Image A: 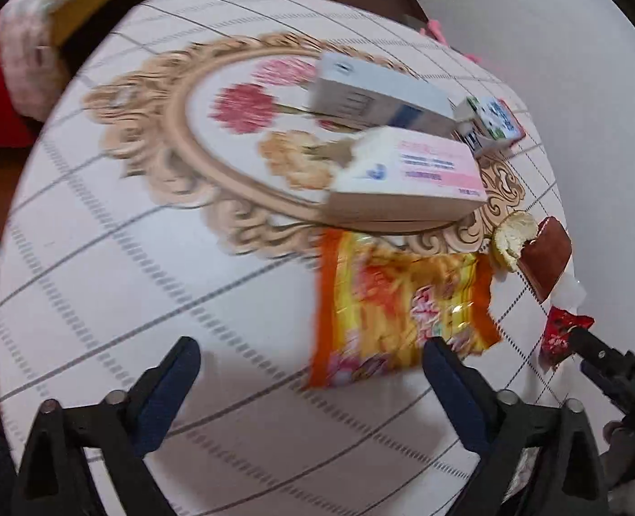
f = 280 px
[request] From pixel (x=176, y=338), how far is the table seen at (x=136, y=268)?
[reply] Around 4 cm, point to point.
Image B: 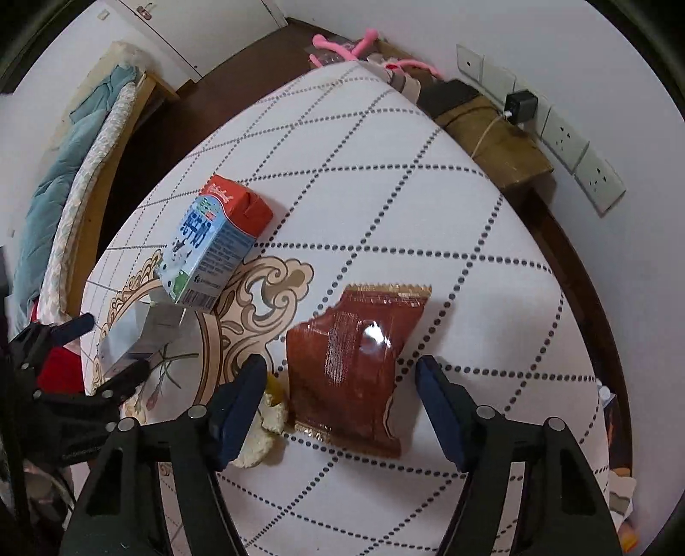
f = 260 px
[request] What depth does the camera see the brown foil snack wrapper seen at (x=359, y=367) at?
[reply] Approximately 10 cm.
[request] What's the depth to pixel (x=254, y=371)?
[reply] 10 cm or so.
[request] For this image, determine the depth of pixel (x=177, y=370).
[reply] About 17 cm from the camera.
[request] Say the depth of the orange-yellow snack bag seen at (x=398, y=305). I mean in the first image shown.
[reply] It's about 14 cm away.
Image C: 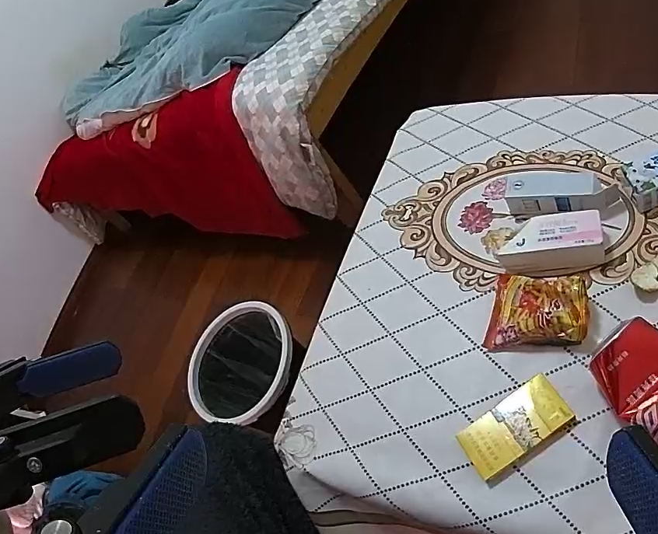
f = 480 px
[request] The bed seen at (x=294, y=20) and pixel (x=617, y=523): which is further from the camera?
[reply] The bed seen at (x=294, y=20) lies farther out.
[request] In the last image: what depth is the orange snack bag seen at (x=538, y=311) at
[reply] Looks like 42 cm.
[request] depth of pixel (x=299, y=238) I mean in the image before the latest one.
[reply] Depth: 16 cm.
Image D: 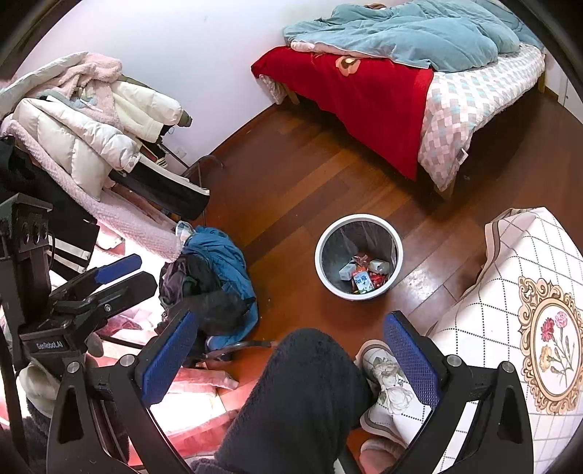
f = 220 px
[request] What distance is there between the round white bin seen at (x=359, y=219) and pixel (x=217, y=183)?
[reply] Straight line: 118 cm.
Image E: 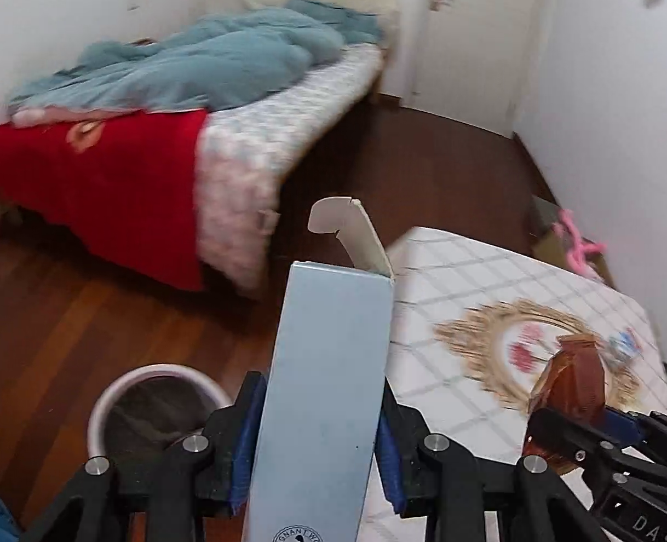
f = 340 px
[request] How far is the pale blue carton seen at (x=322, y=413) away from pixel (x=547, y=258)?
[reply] 127 cm
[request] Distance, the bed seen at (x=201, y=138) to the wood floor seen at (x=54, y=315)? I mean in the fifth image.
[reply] 76 cm
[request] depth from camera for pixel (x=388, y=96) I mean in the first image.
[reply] Roughly 14 cm.
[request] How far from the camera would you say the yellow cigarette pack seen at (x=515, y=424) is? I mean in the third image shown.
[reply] I'd estimate 38 cm.
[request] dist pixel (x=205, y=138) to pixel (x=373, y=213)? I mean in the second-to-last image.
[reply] Looks like 139 cm.
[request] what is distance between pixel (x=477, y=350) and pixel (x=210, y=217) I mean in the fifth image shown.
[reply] roughly 56 cm
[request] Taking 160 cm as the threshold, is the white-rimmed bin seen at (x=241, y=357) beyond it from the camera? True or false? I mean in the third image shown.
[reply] False.
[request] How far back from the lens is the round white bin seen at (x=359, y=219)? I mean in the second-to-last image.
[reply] I'd say 62 cm.
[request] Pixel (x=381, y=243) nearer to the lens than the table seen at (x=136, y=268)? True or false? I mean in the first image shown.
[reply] False.
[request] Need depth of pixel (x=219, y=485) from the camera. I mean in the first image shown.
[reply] Somewhere near 10 cm.
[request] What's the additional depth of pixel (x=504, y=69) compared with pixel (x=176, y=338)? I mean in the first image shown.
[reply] 50 cm farther.
